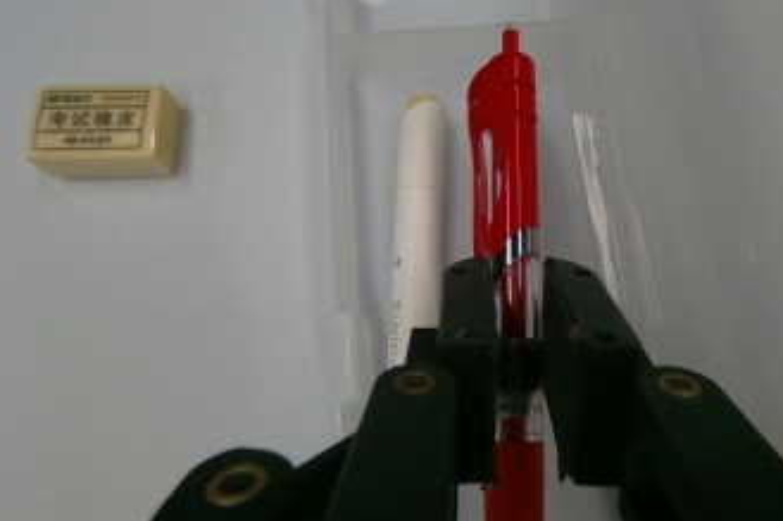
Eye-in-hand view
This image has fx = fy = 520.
Prompt: Tell me: the red pen located at (500, 91) or the small tan eraser located at (105, 129), which is nearer the camera?
Response: the red pen

Prompt: Quick check: width of the small tan eraser located at (105, 129), in inches?
Response: ~0.9 inches

Prompt: distance camera the white pen located at (417, 272)
Give it in inches.
Response: ~5.1 inches

